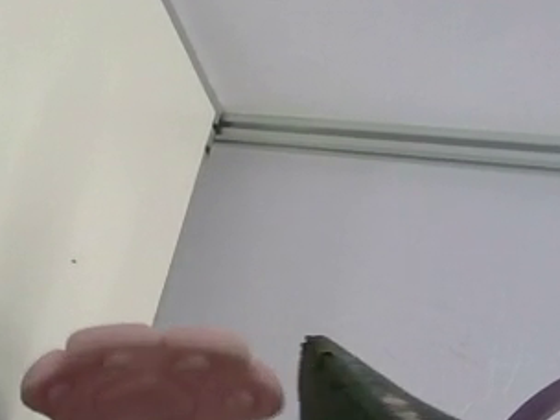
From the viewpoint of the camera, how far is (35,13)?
51.6cm

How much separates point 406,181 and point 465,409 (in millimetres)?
243

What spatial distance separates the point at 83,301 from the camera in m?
0.622

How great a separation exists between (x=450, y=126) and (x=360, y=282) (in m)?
0.184

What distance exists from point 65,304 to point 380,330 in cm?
33.9

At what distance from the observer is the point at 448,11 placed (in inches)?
27.57

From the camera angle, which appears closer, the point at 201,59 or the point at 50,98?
the point at 50,98

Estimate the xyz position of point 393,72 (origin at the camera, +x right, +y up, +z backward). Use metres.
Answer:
(0.101, 0.128, -0.791)

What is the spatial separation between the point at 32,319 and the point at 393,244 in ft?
1.362

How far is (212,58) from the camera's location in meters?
0.817

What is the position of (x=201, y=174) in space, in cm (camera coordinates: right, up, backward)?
(-9.3, 4.1, -91.6)

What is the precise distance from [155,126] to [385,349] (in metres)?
0.311

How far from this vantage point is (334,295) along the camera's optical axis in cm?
83.1

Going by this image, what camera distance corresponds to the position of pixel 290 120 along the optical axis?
0.900m

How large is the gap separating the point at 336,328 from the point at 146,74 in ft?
1.044

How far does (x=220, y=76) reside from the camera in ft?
2.767

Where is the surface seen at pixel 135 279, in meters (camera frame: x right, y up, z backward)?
(-0.133, -0.063, -0.710)

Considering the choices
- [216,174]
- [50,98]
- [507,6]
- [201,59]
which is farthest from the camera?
[216,174]

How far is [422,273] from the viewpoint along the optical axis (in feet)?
2.713

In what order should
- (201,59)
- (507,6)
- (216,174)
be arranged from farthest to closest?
(216,174) > (201,59) > (507,6)

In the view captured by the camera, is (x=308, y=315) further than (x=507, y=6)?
Yes

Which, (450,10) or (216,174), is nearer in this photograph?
(450,10)

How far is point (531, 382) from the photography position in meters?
0.764
